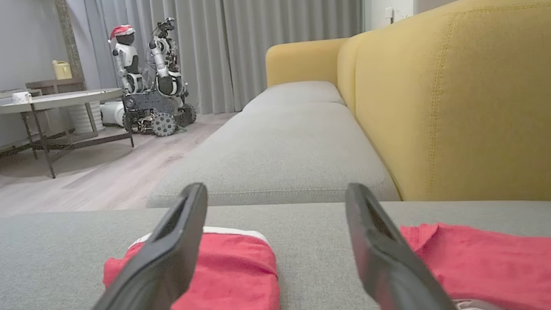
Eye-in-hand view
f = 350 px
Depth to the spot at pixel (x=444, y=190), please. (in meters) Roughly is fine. Looks like 0.66 meters.
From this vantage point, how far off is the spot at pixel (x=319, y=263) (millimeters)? About 379 millimeters.
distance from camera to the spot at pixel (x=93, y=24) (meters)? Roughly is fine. Around 3.87 meters.
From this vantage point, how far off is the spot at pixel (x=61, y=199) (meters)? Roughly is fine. The spot at pixel (x=61, y=199) sits about 1.74 meters away.
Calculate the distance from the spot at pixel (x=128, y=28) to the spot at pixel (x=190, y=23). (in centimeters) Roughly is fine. About 62 centimeters.
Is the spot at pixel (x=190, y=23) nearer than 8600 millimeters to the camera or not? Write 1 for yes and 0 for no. 1
